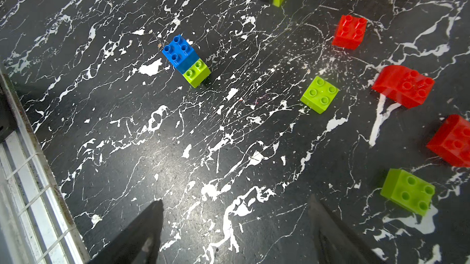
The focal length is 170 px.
- The blue brick at column 179, row 52 stays where it is. Does the square lime brick at column 405, row 189 need to move up or down in the image to get there?
- up
- Given that the blue brick at column 179, row 52 won't move, must the square lime brick at column 405, row 189 go left or right to reach it?
- left
